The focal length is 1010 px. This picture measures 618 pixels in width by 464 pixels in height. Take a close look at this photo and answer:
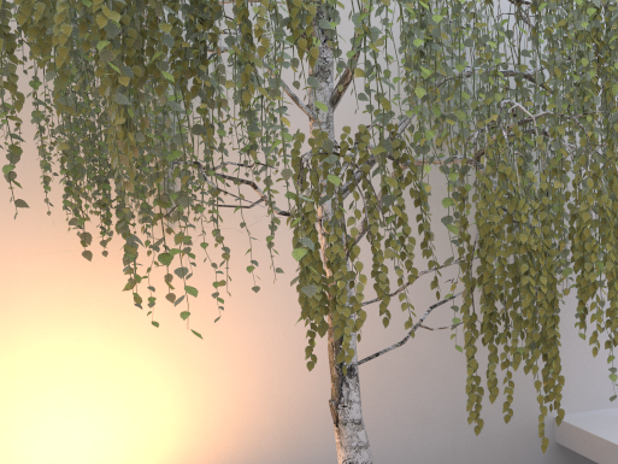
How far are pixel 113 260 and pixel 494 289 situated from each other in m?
1.65

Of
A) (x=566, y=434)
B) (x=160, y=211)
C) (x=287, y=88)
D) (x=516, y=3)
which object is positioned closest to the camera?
(x=516, y=3)

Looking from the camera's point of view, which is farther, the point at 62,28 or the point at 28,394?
the point at 28,394

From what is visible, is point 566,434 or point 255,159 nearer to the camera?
point 255,159

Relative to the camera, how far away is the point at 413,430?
12.6 feet

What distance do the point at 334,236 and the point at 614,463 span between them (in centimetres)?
151

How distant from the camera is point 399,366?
3843 millimetres

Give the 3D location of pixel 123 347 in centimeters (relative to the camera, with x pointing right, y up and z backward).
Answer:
(-57, -39, -374)

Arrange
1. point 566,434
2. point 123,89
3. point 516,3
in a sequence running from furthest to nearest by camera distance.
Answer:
point 566,434
point 516,3
point 123,89

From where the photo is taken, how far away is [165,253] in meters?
3.56

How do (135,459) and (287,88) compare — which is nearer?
(287,88)

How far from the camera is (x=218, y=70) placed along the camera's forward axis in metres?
2.52

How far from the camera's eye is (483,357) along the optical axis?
3.88m

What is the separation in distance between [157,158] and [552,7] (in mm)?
1678

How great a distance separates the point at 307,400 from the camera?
380 cm

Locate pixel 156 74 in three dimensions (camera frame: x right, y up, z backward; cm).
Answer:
(-29, 31, -241)

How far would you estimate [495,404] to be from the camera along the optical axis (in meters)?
3.88

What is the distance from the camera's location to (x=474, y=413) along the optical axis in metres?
2.45

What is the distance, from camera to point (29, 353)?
3710 mm

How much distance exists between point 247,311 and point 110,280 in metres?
0.42

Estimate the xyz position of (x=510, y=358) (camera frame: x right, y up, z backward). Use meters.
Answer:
(0.71, -0.47, -3.89)

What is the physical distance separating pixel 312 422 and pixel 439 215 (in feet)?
2.84

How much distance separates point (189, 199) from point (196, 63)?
333mm
